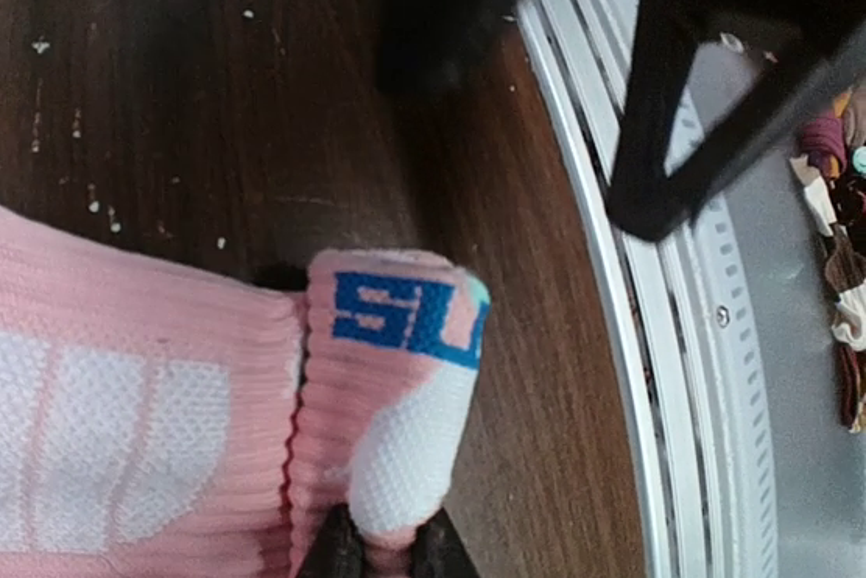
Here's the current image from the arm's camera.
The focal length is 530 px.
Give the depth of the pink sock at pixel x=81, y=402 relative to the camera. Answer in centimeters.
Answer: 7 cm
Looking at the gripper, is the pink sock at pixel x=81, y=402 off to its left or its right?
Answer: Left
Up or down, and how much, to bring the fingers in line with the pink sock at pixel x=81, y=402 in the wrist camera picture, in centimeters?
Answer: 4 cm up
